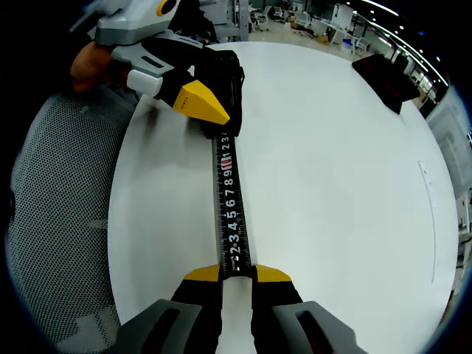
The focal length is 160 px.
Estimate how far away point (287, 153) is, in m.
0.162
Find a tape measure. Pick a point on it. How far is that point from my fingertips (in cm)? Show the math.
Where the fingertips would meet: pixel (242, 259), depth: about 12.5 cm
Tape measure: pixel (231, 231), depth: about 11.7 cm
Ahead = object depth - fingertip depth = 11.7 - 12.5 = -0.8 cm
Right of the fingertips: about -0.9 cm
Down from the fingertips: about -2.8 cm
Straight-line distance = sqrt(ahead^2 + right^2 + down^2) = sqrt((-0.8)^2 + (-0.9)^2 + (-2.8)^2) = 3.0 cm
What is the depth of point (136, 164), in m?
0.165
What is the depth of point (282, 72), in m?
0.215
